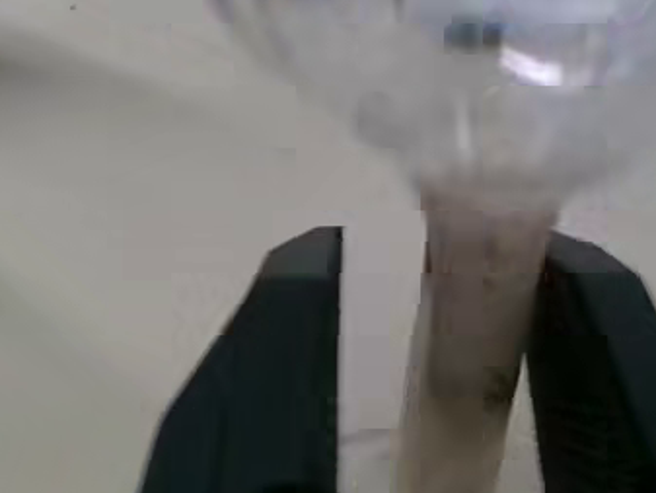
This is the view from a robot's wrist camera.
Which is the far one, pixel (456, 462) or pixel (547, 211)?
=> Pixel (456, 462)
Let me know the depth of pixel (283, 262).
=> 8.5 centimetres
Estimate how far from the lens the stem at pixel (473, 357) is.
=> 8.4 centimetres
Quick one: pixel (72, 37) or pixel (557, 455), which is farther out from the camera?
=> Pixel (72, 37)
